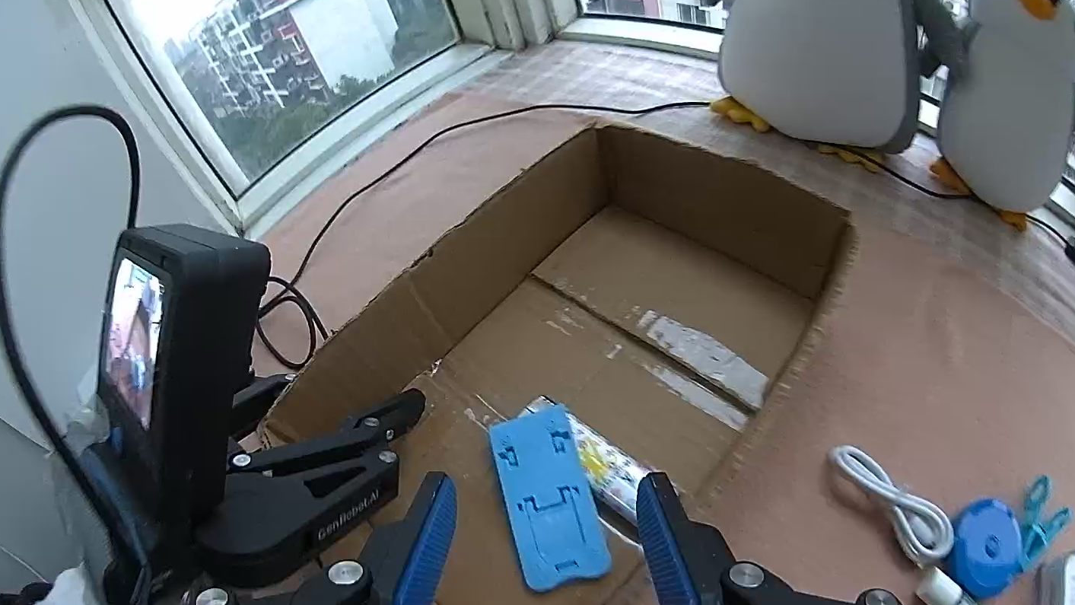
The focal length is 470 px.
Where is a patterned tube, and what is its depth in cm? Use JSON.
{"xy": [608, 469], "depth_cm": 19.7}
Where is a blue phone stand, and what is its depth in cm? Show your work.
Position in the image: (550, 507)
Edge pixels: (504, 506), (591, 484)
Apparent size = sqrt((591 - 504)^2 + (506 - 484)^2) = 90 px
Real size ≈ 3.8 cm
Distance from the camera = focal length * real size / apparent size = 470 * 3.8 / 90 = 19.8 cm
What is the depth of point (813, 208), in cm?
19.3
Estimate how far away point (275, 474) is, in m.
0.151
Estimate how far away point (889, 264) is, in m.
0.235
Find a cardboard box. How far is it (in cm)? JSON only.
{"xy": [802, 358], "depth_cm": 15.1}
